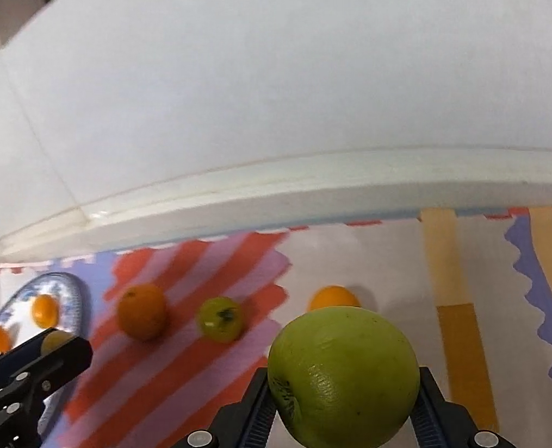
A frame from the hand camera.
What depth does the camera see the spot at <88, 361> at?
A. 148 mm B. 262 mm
A.
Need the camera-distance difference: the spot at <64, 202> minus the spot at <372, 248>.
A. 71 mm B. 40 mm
A.
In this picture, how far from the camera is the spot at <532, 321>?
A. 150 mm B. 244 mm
A.
